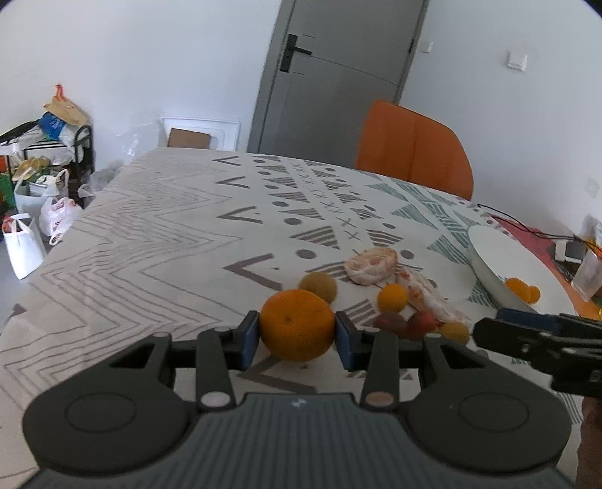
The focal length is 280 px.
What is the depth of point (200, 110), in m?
1.373
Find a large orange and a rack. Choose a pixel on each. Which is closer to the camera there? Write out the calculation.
Large orange: at (297, 324), depth ≈ 13.3 cm
Rack: at (91, 145), depth ≈ 125.1 cm
Depths: 13.3 < 125.1
Closer: large orange
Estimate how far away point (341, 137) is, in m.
1.642
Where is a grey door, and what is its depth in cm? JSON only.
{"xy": [339, 75], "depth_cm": 140.3}
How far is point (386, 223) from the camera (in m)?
0.338
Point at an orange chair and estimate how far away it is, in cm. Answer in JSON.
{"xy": [412, 149], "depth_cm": 79.1}
